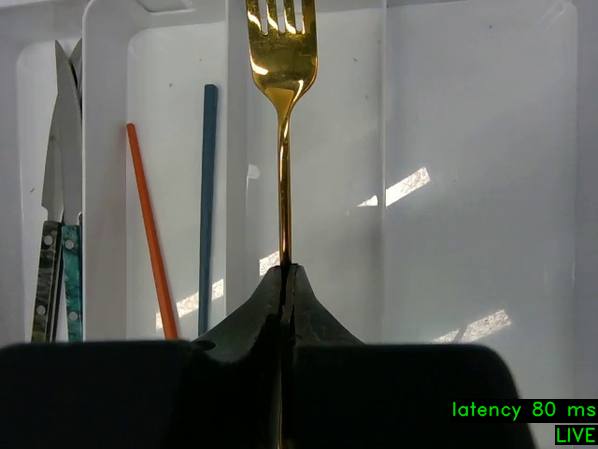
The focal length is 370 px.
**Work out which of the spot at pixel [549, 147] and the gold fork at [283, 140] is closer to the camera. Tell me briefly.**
Going with the gold fork at [283, 140].

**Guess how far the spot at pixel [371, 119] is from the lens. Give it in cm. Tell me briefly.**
Roughly 20.7 centimetres from the viewpoint.

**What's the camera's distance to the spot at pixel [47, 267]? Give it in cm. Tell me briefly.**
About 23.7 centimetres.

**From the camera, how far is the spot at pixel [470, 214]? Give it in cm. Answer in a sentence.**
I'd say 19.8 centimetres.

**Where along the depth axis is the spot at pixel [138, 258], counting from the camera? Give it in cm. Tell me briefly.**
23.0 centimetres from the camera.

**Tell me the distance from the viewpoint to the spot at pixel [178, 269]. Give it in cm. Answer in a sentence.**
I'd estimate 22.6 centimetres.

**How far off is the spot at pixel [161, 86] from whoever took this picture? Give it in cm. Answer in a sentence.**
The camera is 22.8 centimetres from the spot at pixel [161, 86].

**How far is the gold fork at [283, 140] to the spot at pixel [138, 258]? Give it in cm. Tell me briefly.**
Estimated: 14.4 centimetres.

